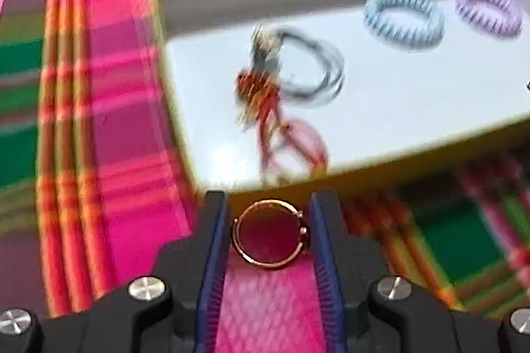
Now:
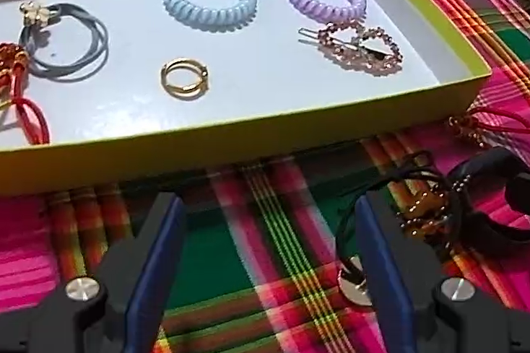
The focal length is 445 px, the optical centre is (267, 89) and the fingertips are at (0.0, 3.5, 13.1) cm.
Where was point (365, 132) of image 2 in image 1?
out of view
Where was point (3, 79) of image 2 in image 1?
[266, 106]
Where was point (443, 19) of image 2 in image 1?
out of view
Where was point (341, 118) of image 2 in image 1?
out of view
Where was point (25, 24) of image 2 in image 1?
[256, 51]
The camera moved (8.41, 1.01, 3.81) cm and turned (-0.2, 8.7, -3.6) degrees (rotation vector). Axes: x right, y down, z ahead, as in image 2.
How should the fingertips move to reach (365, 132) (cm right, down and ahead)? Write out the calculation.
Match in image 1: out of view, so can't triangulate
Estimated depth ≈ 20.6 cm
Right of the camera = (x - centre x) × depth / focal length = (365 - 267) × 20.6 / 445 = 4.5 cm
Down from the camera = (y - centre y) × depth / focal length = (132 - 89) × 20.6 / 445 = 2.0 cm
From the fingertips = (right, down, depth) - fingertips = (4.5, 2.0, 20.6) - (0.0, 3.5, 13.1) = (4.5, -1.5, 7.5) cm
Between the fingers? no
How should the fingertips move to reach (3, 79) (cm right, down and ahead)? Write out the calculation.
Match in image 1: (266, 106)
Lens distortion: too large to triangulate
Estimated depth ≈ 17.4 cm
Right of the camera ≈ -11.8 cm
Down from the camera ≈ -0.4 cm
From the fingertips = (right, down, depth) - fingertips = (-11.8, -0.4, 17.4) - (0.0, 3.5, 13.1) = (-11.8, -3.9, 4.3) cm
Between the fingers? no
